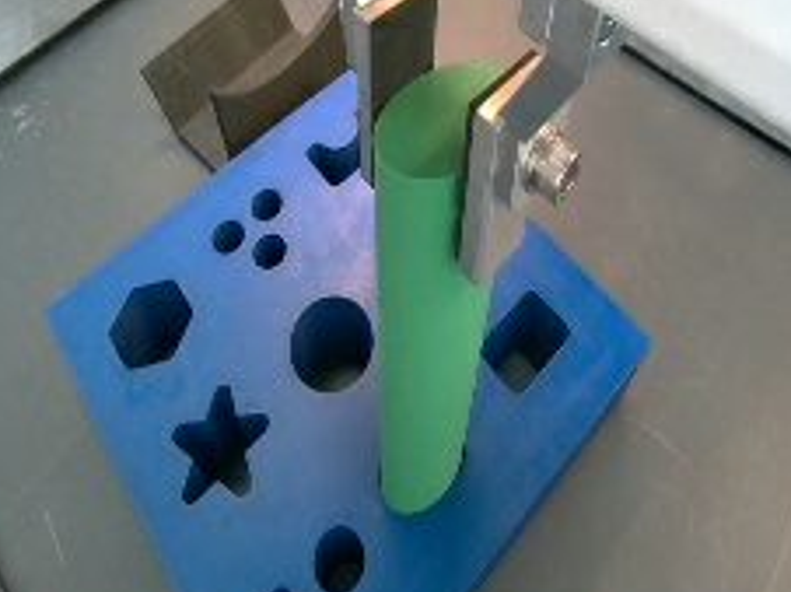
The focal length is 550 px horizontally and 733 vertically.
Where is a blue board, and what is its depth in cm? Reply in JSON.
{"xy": [257, 572], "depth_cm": 23.6}
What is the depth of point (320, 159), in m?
0.346
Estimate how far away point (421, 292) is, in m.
0.159
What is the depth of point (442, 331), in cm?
16.7
